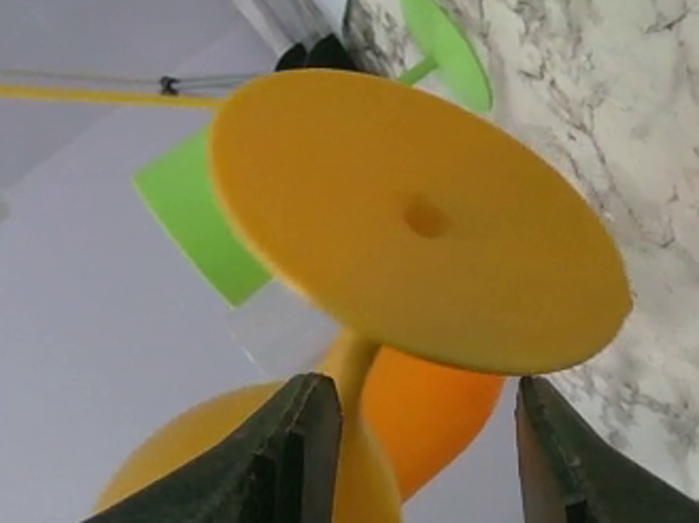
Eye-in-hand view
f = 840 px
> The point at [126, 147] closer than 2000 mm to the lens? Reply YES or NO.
YES
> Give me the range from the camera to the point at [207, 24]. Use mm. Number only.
1014
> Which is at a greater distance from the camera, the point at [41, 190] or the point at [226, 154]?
point at [41, 190]
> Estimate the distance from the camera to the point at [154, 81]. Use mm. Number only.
1037
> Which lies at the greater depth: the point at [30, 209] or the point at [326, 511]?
point at [30, 209]
